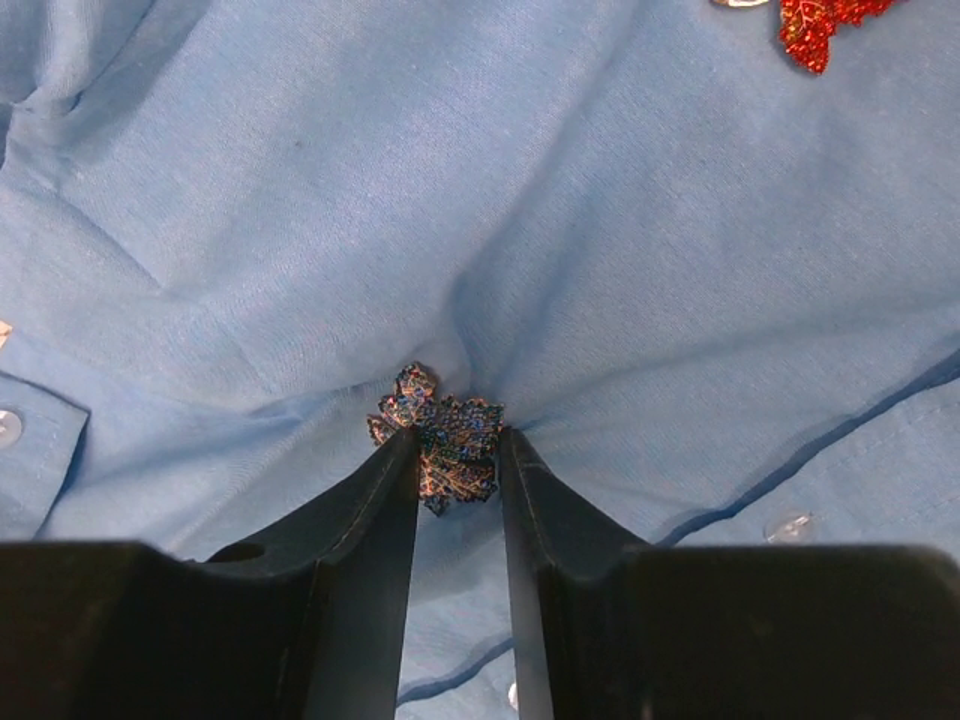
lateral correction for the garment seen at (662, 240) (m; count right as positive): +0.045
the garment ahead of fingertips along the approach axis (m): 0.021
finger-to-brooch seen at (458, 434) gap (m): 0.006
